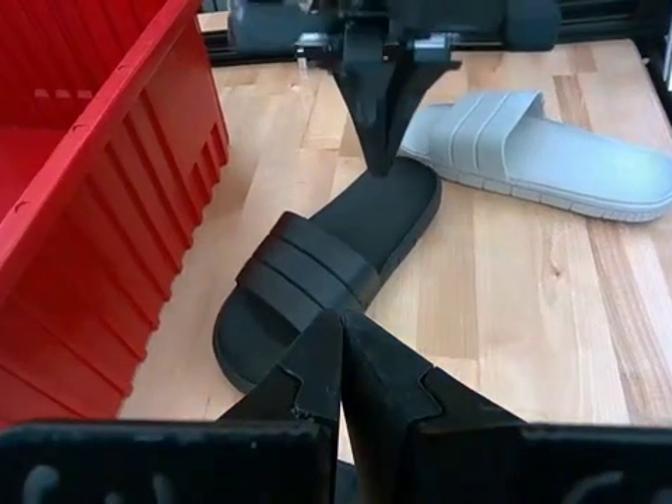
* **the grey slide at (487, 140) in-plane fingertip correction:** Right: 17.5 centimeters, then up: 1.4 centimeters
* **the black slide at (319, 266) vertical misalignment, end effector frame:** Down: 7.2 centimeters
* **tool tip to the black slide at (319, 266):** 24.2 centimeters
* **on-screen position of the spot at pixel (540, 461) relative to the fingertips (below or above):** Below
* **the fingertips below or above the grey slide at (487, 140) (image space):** Below
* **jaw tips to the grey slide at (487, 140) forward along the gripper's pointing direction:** 33.1 centimeters
